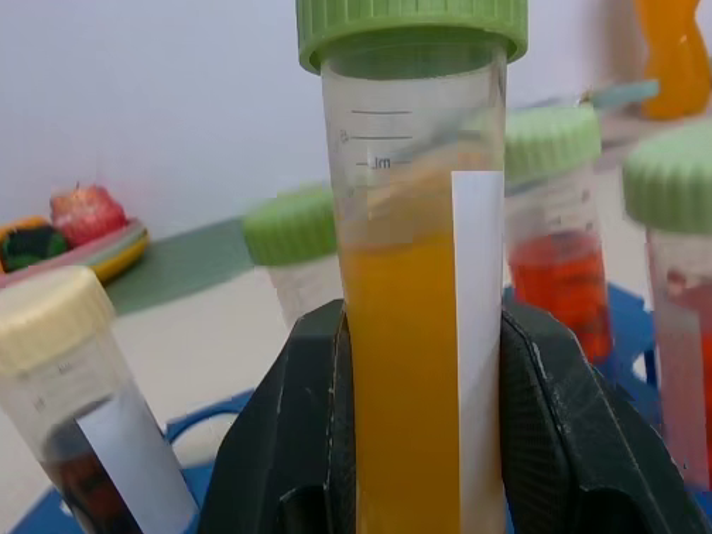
- In the actual world, the yellow tube seen at (416, 349) is how far from point (64, 448)? [m] Roughly is fine.
= 0.10
- Give the 3D distance separating point (475, 464) and point (54, 403). [m] Roughly is fine.
= 0.10
- Please tell me the depth of the yellow tube seen at (416, 349) as seen from the camera. [m] Roughly is fine.
= 0.08
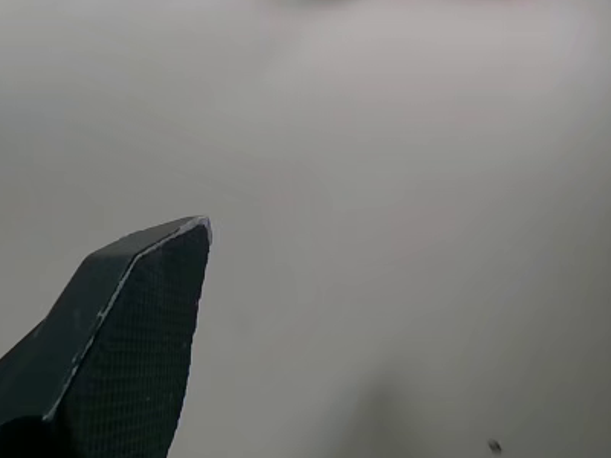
- In the actual world, point (101, 252) is how far from point (142, 400)? [m] Roughly is fine.
= 0.02
- Give the 3D distance separating point (281, 57) and point (184, 240). [m] Roughly is fine.
= 0.14
- Please tell me the depth of point (184, 240) as seen from the camera. [m] Roughly is fine.
= 0.09
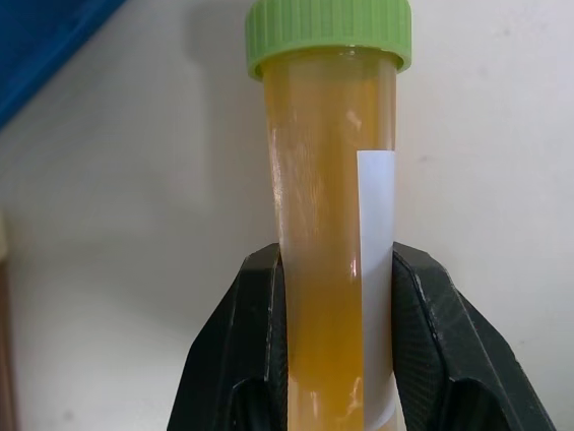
- In the actual world, point (521, 291) is how far from the yellow tube seen at (329, 209)? [m] Roughly is fine.
= 0.06
- Please tell me the depth of point (400, 295) as seen from the camera. [m] Roughly is fine.
= 0.08
